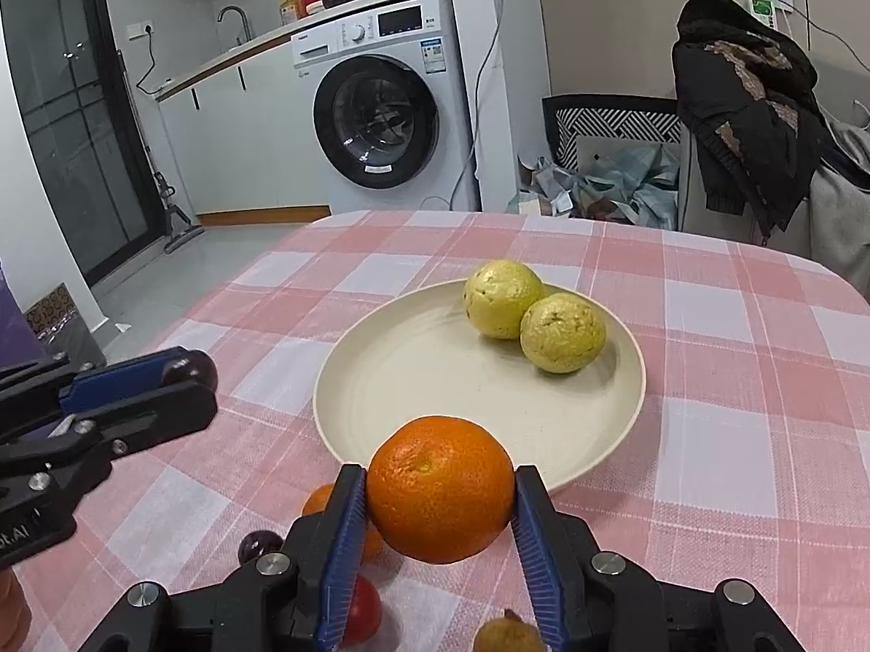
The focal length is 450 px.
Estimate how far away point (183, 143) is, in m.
1.954
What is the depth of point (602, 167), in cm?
155.9
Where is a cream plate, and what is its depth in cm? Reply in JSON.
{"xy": [411, 358], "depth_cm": 31.2}
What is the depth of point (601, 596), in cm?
7.1
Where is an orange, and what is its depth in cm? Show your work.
Location: (439, 486)
Opposite edges: (366, 489), (514, 489)
Apparent size = 514 - 366 = 148 px
Real size: about 3.7 cm
Depth = focal length * real size / apparent size = 450 * 3.7 / 148 = 11.2 cm
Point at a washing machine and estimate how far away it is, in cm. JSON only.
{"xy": [379, 75], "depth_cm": 119.6}
